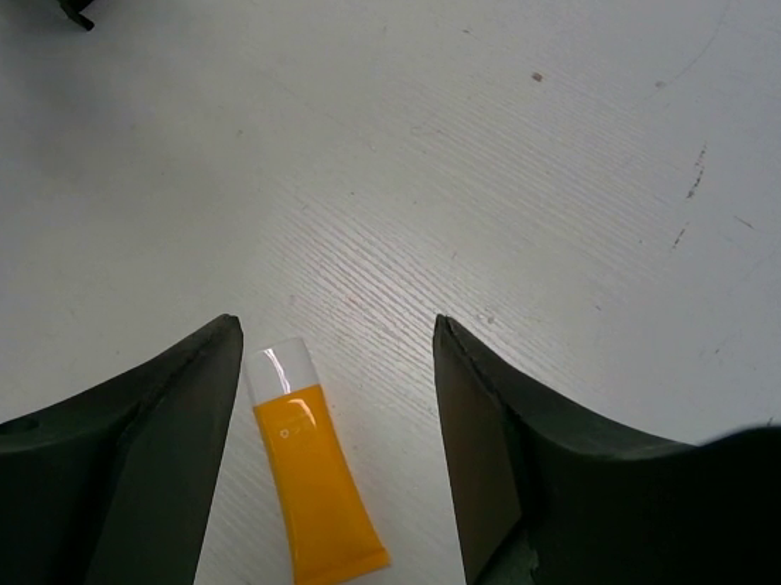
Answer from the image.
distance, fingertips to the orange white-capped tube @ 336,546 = 15.5 cm.
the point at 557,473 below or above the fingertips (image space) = Below.
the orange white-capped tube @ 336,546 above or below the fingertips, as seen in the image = Below.
